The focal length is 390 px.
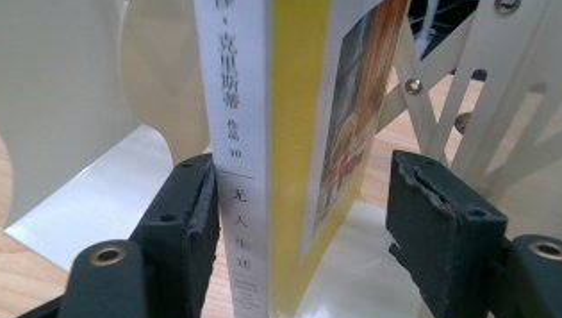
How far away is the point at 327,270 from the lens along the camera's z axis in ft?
0.774

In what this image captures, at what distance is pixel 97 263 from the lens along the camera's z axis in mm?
62

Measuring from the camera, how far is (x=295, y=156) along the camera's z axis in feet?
0.384

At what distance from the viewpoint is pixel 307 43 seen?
9.7 centimetres

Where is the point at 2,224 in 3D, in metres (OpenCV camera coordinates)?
(-0.188, 0.044, 0.256)

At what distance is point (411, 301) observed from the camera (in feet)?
0.731

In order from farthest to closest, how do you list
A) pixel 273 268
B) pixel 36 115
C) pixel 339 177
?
pixel 36 115, pixel 339 177, pixel 273 268

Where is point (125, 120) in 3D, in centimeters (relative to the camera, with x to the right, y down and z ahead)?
(-12.8, -3.2, 31.6)

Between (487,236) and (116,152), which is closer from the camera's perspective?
(487,236)

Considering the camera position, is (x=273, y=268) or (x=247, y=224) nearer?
(x=247, y=224)

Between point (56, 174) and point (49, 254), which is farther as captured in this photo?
point (56, 174)

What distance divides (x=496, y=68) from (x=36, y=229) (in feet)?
0.942

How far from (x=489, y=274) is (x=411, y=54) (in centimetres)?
16.1

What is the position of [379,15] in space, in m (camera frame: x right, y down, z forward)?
(0.038, -0.056, 0.150)

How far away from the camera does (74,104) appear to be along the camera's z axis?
268 millimetres

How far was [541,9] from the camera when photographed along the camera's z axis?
16.4 cm

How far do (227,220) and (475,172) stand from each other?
18.3cm

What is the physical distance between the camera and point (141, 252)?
6.5 cm

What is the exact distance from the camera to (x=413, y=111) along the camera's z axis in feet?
0.745

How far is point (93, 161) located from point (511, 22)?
0.286 meters

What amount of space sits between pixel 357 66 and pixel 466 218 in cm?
9.3

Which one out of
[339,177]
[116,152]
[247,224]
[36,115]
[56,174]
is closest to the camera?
[247,224]

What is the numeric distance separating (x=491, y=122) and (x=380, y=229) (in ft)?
0.316
